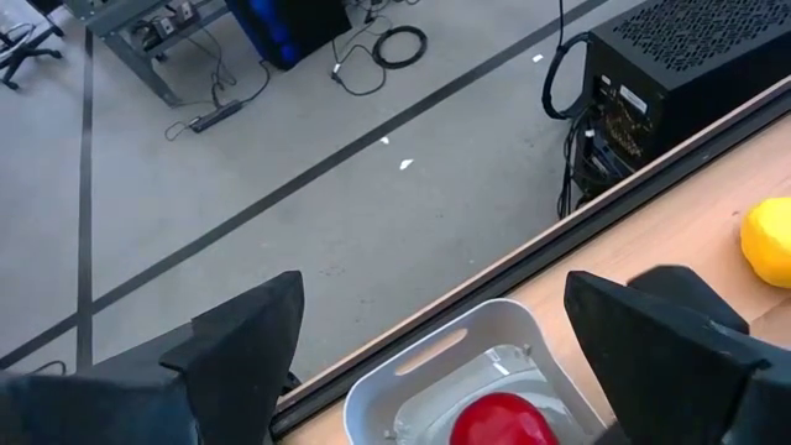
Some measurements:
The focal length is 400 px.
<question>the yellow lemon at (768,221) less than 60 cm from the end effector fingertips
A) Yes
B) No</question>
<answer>A</answer>
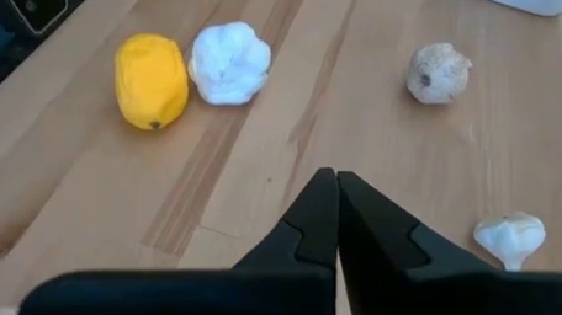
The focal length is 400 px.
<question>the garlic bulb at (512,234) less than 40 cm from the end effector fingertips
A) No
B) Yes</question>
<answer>B</answer>
